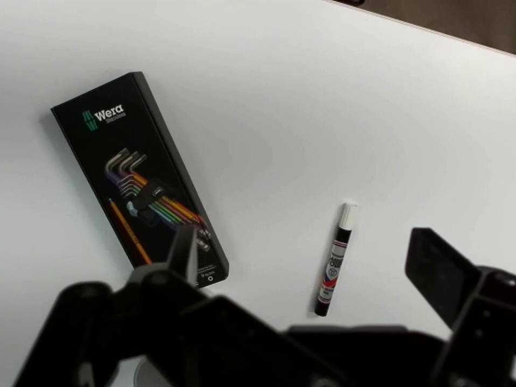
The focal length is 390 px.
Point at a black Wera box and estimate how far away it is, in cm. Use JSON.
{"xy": [110, 120], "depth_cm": 40.1}
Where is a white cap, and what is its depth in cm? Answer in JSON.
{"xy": [349, 218], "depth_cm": 44.3}
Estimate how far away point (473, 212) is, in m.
0.446
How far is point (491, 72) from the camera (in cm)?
40.3
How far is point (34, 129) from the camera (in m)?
0.442
